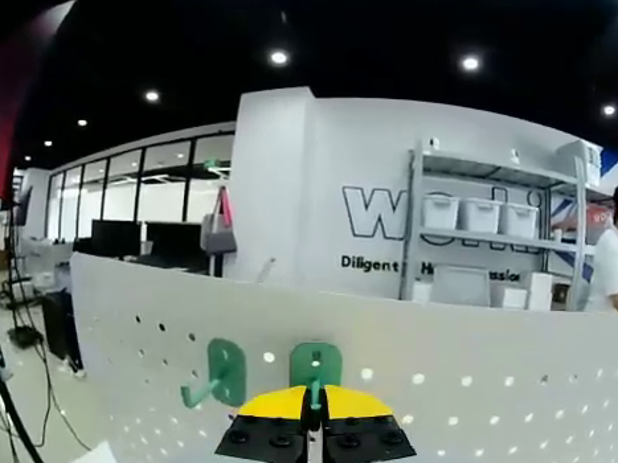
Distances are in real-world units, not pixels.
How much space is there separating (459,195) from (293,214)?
1537 mm

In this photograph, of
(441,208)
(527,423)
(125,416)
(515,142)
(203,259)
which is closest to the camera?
(527,423)

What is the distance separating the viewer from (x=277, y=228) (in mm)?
2452

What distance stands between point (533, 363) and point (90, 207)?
5.694 meters

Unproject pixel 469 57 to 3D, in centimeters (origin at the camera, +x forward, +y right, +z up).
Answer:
(165.7, 125.7, 144.2)

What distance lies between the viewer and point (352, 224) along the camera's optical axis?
8.322 ft

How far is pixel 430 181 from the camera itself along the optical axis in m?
2.361

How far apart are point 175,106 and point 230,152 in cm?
114.5

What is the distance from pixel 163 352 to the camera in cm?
15.6

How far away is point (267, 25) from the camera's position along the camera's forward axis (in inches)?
79.67

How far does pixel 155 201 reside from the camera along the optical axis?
364.5 centimetres

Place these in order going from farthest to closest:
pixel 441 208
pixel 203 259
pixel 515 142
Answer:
1. pixel 203 259
2. pixel 515 142
3. pixel 441 208

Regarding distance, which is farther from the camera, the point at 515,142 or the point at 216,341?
the point at 515,142

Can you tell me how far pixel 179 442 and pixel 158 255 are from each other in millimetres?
3622

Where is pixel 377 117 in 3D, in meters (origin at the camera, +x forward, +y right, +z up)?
(2.520, 0.659, 1.130)

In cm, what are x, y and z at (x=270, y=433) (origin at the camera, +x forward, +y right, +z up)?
(6.4, -1.1, -5.7)

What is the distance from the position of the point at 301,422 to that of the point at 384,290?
2518 mm

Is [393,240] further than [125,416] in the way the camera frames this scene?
Yes

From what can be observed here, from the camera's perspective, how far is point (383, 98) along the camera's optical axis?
2.512 m

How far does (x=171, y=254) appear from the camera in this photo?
125.83 inches

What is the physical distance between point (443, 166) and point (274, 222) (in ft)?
4.969

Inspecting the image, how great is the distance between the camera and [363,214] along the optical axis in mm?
2515

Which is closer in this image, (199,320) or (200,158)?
(199,320)
